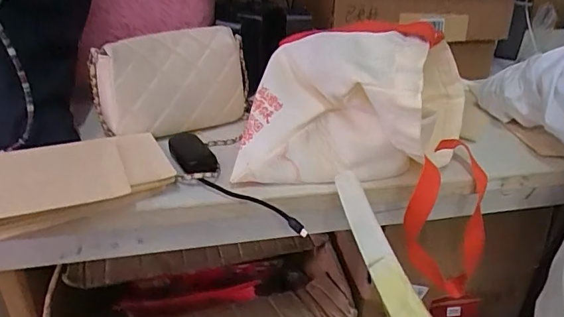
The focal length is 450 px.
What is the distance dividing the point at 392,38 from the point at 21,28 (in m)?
0.459

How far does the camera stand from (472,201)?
0.602m

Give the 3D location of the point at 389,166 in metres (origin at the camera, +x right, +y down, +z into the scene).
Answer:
(0.131, 0.009, 0.549)

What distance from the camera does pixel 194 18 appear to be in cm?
67.8

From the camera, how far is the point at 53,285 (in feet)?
2.500

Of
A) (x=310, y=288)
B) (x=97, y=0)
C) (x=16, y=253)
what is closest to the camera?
(x=16, y=253)

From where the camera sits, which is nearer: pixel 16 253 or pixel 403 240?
pixel 16 253

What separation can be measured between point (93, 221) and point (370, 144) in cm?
31.3

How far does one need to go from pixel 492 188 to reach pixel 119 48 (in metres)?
0.520

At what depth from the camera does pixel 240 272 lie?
0.913 metres

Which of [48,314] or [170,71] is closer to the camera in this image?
[170,71]

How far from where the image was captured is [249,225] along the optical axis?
53.4 centimetres

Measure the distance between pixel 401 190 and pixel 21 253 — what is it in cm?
43.3

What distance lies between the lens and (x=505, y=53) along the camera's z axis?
3.368 ft

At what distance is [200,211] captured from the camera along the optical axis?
0.507 metres

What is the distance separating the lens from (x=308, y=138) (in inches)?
20.72

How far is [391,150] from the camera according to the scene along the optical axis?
0.518 m

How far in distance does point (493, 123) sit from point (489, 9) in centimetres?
24.7

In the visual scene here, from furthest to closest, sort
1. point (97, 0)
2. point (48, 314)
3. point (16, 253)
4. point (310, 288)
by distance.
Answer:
1. point (310, 288)
2. point (48, 314)
3. point (97, 0)
4. point (16, 253)

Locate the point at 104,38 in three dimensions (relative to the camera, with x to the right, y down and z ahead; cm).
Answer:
(-25.6, -17.4, 65.4)

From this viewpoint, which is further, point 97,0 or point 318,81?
point 97,0

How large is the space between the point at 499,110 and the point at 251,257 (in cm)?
50.2

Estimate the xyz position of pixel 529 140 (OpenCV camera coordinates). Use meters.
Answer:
(0.376, -0.027, 0.688)
